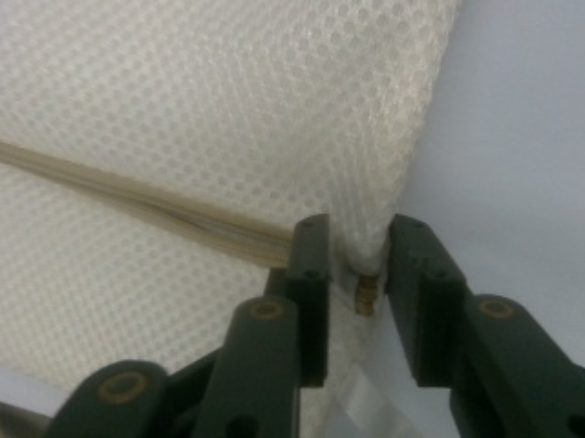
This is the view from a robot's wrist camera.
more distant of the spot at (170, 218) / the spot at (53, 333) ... spot at (53, 333)
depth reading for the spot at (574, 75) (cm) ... 11.1
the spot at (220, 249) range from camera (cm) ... 11.9
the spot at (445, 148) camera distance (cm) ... 12.3
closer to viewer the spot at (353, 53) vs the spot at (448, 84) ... spot at (353, 53)
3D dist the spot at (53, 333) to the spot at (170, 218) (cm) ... 7.4
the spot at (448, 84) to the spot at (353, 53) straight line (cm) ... 4.1
